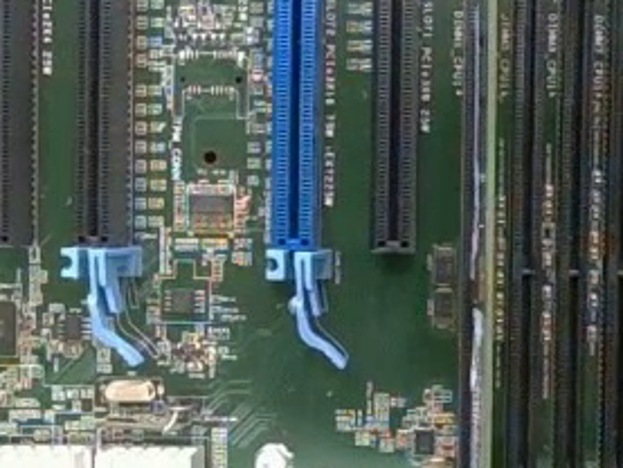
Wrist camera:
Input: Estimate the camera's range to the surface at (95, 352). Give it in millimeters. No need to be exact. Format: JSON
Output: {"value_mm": 202}
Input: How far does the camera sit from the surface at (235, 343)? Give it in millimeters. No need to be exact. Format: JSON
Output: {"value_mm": 198}
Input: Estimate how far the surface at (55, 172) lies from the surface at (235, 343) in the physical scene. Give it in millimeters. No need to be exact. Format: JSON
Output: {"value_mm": 53}
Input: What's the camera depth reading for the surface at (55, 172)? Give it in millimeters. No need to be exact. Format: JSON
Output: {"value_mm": 204}
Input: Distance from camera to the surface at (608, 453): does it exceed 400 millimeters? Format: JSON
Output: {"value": false}
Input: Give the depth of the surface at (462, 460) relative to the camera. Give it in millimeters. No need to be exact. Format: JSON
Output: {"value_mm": 188}
